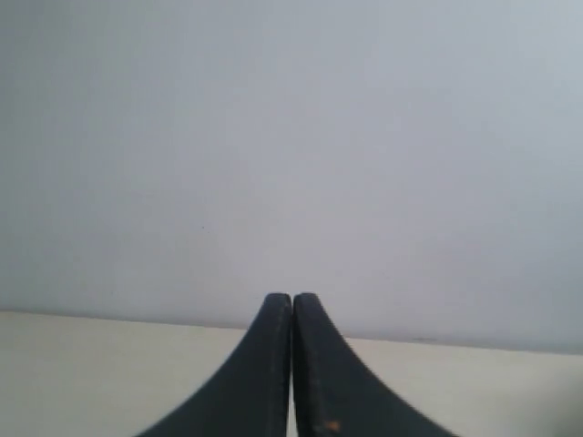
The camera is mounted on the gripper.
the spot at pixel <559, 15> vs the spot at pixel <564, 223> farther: spot at pixel <564, 223>
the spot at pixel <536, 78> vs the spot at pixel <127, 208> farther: spot at pixel <127, 208>
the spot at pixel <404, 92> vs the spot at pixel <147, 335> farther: spot at pixel <147, 335>
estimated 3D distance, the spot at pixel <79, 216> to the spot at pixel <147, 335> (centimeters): 21.5
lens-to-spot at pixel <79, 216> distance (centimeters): 70.6
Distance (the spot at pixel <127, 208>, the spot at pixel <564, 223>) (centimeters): 63.0
